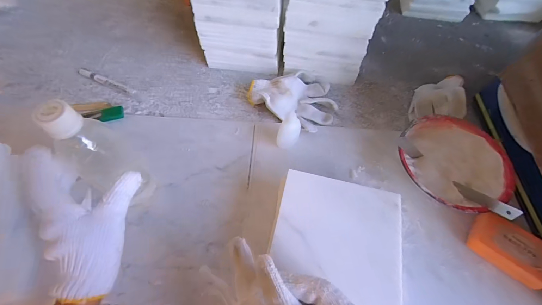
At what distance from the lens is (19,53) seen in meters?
0.586

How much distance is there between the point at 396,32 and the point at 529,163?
427mm

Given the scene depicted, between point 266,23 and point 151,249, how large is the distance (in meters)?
0.415

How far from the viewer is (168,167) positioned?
438 millimetres

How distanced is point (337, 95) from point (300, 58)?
10.7 cm

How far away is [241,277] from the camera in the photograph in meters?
0.272

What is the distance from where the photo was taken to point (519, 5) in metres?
0.683

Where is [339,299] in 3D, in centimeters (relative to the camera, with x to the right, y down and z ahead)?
(5.7, 12.4, 22.1)

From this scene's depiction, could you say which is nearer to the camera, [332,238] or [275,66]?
[332,238]

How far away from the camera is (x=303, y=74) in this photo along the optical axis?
536 millimetres

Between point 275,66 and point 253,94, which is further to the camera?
point 275,66

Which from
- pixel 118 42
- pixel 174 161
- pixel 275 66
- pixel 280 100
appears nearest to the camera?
pixel 174 161

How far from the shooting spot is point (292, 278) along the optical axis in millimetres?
237

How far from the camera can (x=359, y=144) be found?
1.521ft

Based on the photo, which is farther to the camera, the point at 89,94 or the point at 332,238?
the point at 89,94

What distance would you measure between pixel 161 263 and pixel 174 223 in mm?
57

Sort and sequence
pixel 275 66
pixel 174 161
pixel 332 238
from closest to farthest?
pixel 332 238 → pixel 174 161 → pixel 275 66

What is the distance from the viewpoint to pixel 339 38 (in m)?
0.482

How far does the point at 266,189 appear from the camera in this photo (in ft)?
1.383

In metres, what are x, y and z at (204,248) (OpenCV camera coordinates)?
(-0.095, 0.137, 0.376)

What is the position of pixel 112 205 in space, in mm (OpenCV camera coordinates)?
(-166, 56, 276)

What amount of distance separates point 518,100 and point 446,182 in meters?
0.173

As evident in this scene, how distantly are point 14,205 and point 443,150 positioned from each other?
22.89 inches
